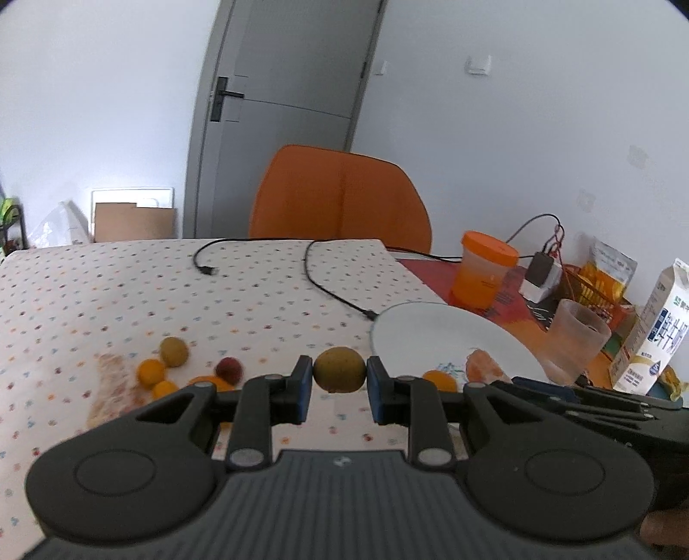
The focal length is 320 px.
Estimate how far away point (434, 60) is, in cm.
104.1
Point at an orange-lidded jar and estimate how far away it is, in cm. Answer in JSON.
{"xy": [489, 257], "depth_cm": 43.9}
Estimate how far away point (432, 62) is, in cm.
105.6
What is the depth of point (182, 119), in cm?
123.8
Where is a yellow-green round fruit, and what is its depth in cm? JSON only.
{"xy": [338, 368], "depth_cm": 13.7}
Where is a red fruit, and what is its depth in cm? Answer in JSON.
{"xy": [231, 370], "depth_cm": 24.0}
